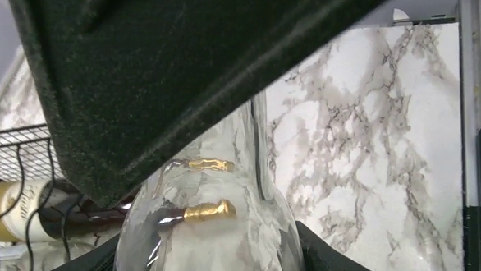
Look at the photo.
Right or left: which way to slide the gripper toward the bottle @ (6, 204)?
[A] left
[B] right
[A] left

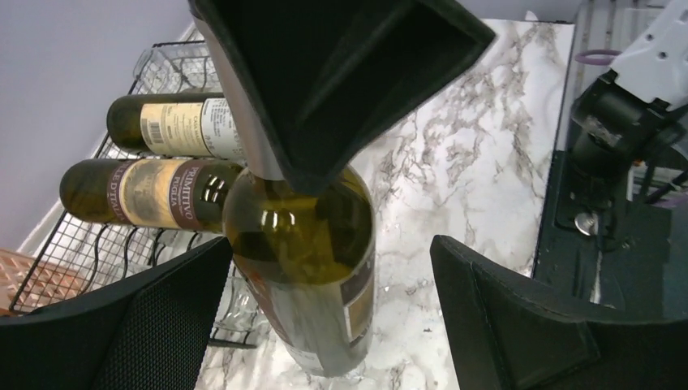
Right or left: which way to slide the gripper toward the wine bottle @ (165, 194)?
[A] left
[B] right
[A] left

